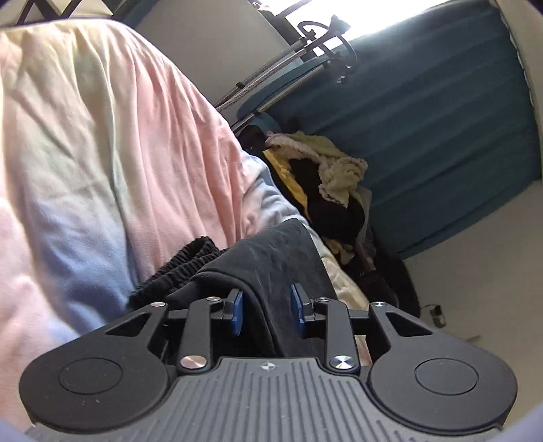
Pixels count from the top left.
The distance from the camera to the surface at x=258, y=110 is 111 cm.
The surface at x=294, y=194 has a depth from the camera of 114 cm.
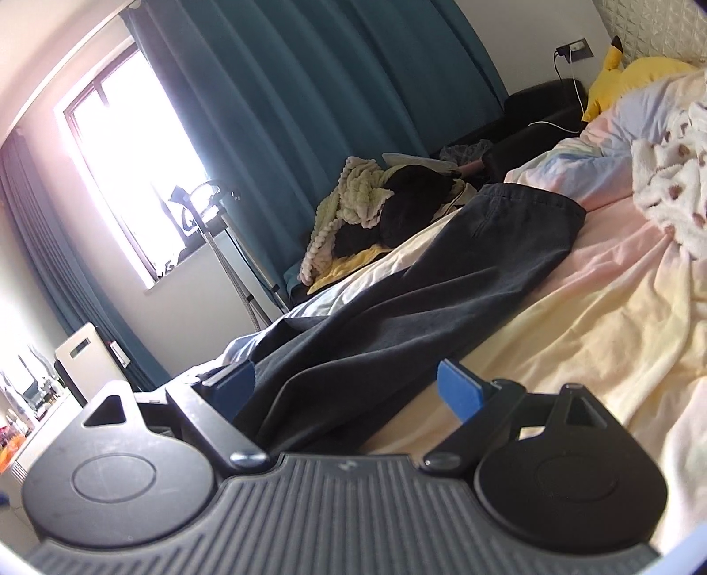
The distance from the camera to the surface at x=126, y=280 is 164 cm.
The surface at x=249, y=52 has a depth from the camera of 127 cm.
